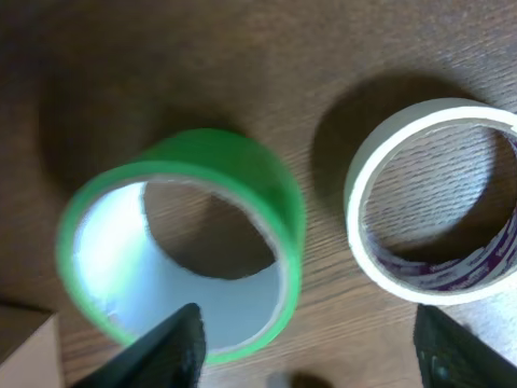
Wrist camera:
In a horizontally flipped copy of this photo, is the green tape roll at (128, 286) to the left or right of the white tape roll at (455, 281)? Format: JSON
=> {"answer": "right"}
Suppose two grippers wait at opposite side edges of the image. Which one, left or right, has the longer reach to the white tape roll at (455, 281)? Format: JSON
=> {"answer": "left"}
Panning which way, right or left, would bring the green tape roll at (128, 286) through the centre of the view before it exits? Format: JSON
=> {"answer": "left"}
